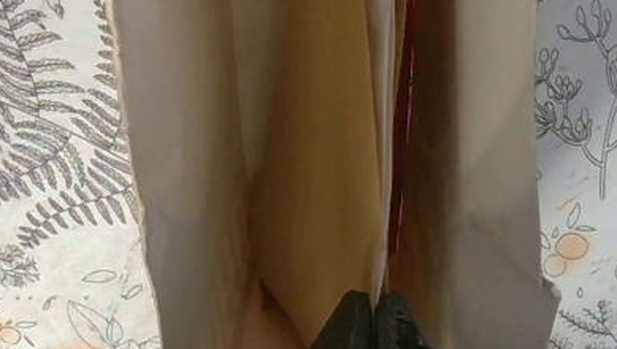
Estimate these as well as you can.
In this picture, how far from the camera is the spot at 222,105?
[A] 211 mm [B] 446 mm [C] 99 mm [D] 47 mm
-> A
What is the direct line distance between the spot at 248,13 and the spot at 78,76?
[A] 60 mm [B] 237 mm [C] 472 mm [D] 119 mm
-> A
Give the depth of the spot at 221,153 relative to the camera.
[A] 904 mm [B] 208 mm [C] 434 mm
-> B
Taking depth into account, what's the distance between the spot at 113,276 and the spot at 11,38?
[A] 35 mm [B] 56 mm [C] 144 mm [D] 90 mm
-> D
Let me know the depth of the spot at 354,300.
[A] 208 mm [B] 82 mm [C] 51 mm [D] 130 mm
-> D
